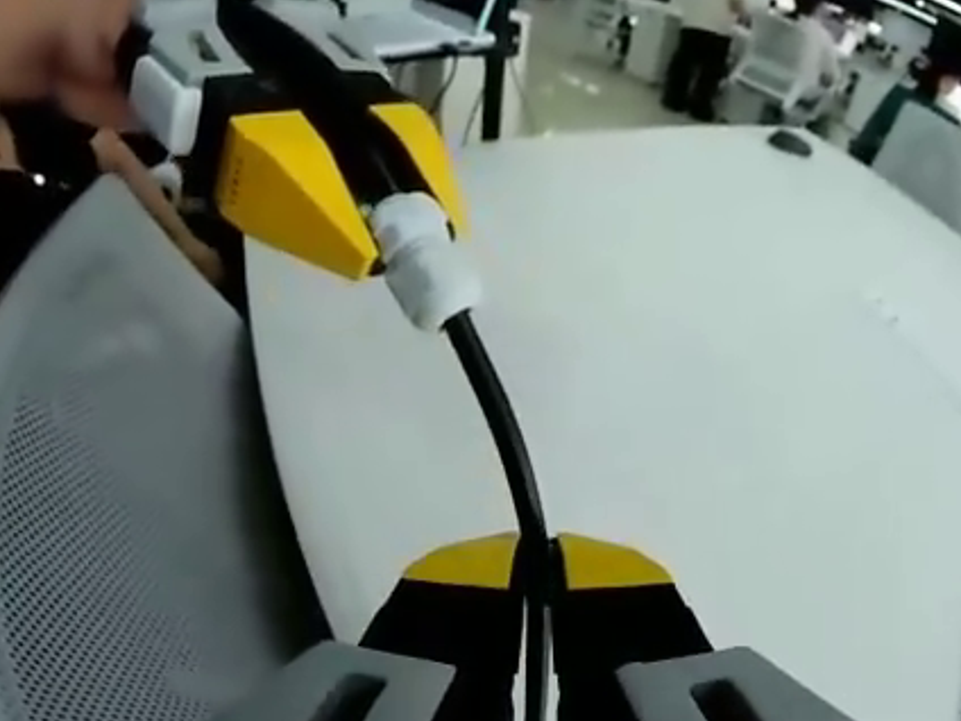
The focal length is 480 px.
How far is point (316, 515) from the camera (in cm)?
23.9
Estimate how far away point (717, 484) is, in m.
0.280
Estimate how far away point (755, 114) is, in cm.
281.1
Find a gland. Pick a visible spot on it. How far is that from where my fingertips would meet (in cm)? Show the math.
Where the fingertips would meet: pixel (534, 523), depth ~ 12.5 cm
Gland: pixel (420, 257), depth ~ 10.3 cm
Ahead = object depth - fingertip depth = 10.3 - 12.5 = -2.2 cm
Right of the fingertips ~ -2.6 cm
Down from the fingertips ~ -7.2 cm
Straight-line distance = sqrt(ahead**2 + right**2 + down**2) = sqrt((-2.2)**2 + (-2.6)**2 + (-7.2)**2) = 8.0 cm
